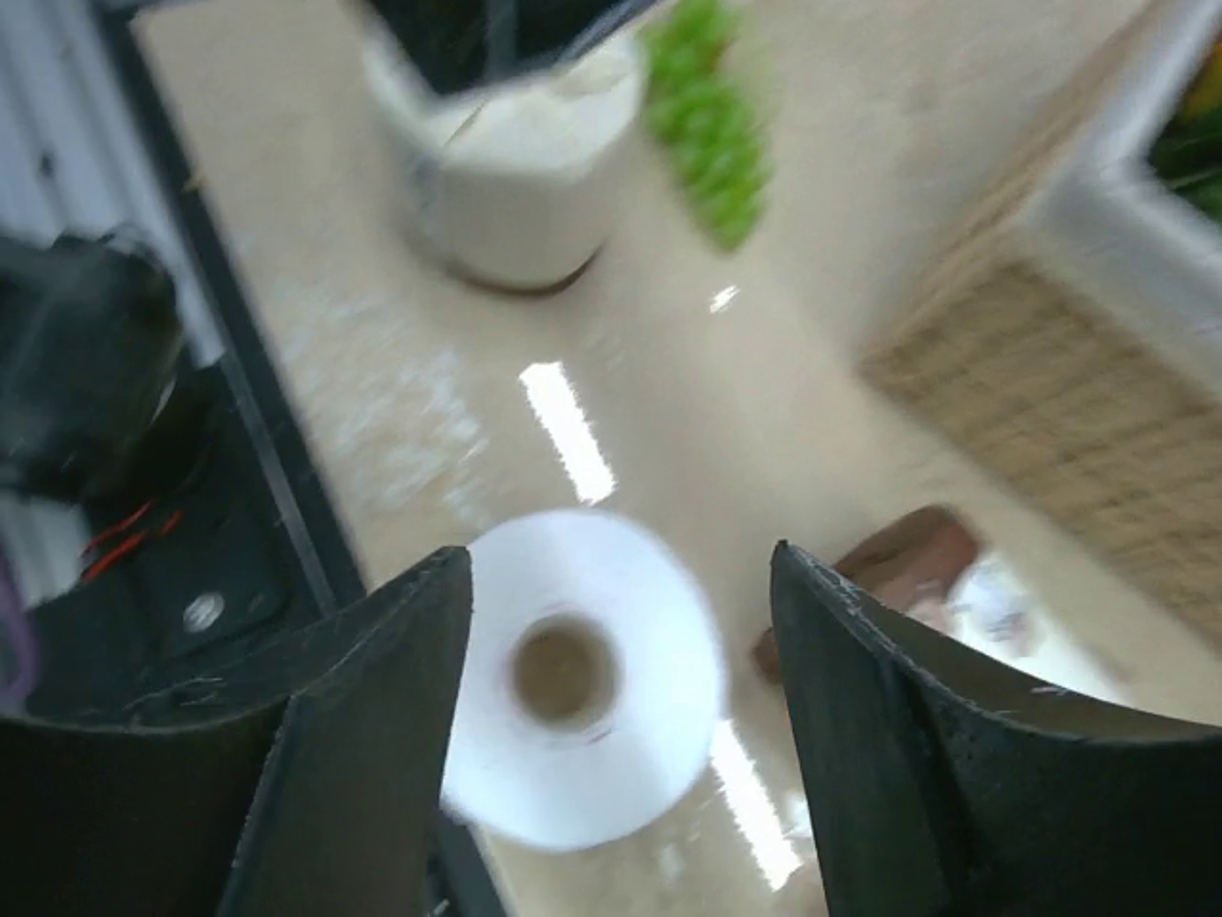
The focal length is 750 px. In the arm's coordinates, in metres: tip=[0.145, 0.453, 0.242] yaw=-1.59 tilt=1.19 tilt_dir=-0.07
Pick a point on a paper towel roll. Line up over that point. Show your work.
Paper towel roll: pixel (592, 616)
Spot straight below the gripper: (576, 625)
Error right in the picture ≈ 0.006 m
Error up in the picture ≈ 0.003 m
Picture right, in the arm's axes = (cos(yaw), sin(yaw)) = (cos(-1.59), sin(-1.59)) = (-0.019, -1.000)
Picture up, in the arm's axes = (-sin(yaw), cos(yaw)) = (1.000, -0.019)
Move = error right × picture right + error up × picture up = 0.006 × (-0.019, -1.000) + 0.003 × (1.000, -0.019) = (0.003, -0.006) m
New position = tip + move = (0.145, 0.453) + (0.003, -0.006) = (0.148, 0.447) m
Distance to move = √(0.003² + (-0.006)²) = 0.007 m
Lined up before moving (within 0.02 m)? 0.007 < 0.02, so yes
